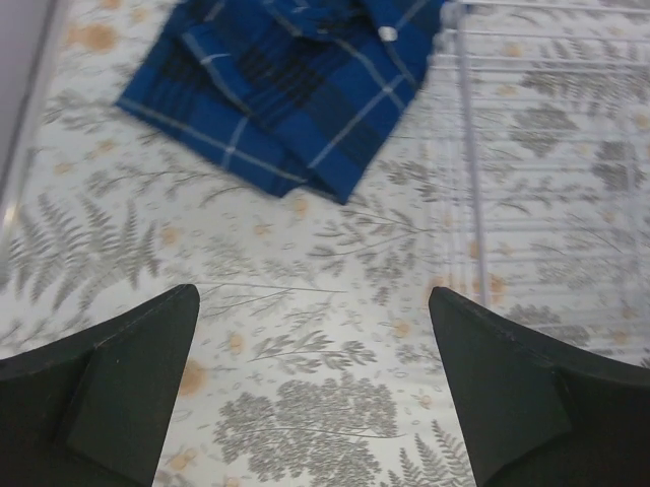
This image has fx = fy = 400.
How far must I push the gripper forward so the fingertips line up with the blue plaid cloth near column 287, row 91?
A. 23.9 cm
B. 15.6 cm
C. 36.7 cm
A
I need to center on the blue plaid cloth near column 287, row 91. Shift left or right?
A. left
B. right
A
